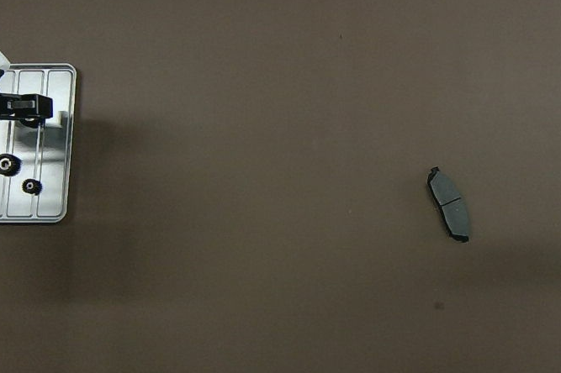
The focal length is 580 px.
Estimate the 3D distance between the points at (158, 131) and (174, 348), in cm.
32.2
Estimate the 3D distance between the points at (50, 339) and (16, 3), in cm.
51.4
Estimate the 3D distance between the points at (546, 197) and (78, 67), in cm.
74.4
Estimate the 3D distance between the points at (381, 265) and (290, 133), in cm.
24.3
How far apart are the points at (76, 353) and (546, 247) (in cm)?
70.2
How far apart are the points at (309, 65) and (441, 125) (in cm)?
22.4
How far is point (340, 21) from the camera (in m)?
0.91
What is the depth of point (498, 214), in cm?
86.8
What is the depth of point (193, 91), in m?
0.89
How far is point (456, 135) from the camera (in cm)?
88.6
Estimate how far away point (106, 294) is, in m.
0.85
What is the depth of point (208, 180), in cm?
86.9
